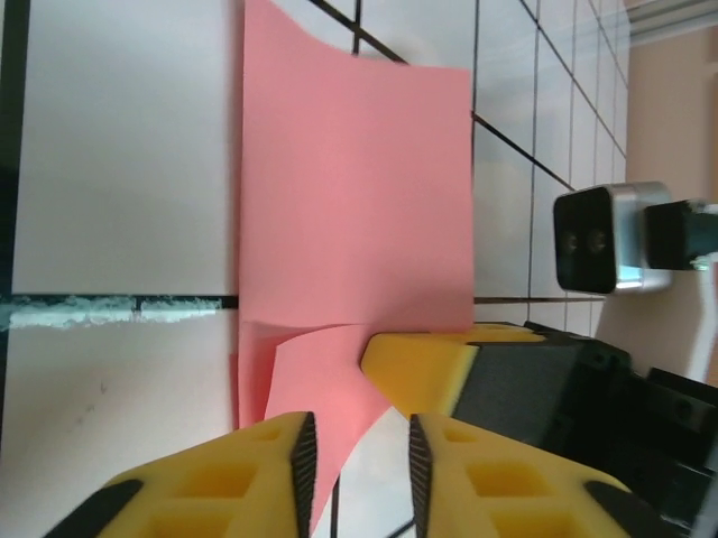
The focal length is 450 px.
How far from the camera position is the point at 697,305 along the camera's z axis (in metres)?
0.151

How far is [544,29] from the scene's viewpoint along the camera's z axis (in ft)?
1.088

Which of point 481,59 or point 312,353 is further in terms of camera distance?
point 481,59

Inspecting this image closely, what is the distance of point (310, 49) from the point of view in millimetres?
144

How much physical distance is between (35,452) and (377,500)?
129mm

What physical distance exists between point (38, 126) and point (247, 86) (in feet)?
0.181

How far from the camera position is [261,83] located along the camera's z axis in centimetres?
13.0

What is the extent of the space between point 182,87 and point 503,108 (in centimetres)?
21.5

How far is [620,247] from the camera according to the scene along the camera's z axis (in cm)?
15.9

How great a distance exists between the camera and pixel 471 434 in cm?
7.9

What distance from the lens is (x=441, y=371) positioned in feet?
0.467

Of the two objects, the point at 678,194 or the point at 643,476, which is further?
the point at 678,194

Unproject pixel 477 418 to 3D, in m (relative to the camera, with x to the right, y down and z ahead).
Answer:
(0.038, 0.047, 0.141)

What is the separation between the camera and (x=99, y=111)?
9.6 centimetres

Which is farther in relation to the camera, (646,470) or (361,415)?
(361,415)

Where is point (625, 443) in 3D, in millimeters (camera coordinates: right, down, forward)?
(88, 56, 143)

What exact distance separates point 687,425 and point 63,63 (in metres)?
0.186

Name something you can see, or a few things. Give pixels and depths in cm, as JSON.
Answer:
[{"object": "sheet", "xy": [359, 202], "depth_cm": 16.4}]
